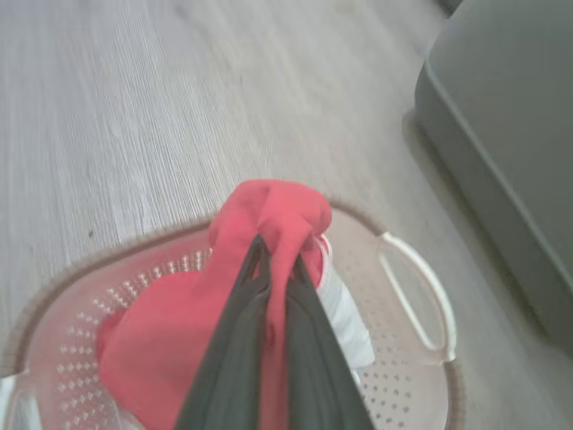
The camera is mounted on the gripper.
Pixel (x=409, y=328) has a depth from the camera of 26.3 cm.
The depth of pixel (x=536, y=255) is 38.7 cm.
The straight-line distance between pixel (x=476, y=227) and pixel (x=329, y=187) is 27.7 cm.
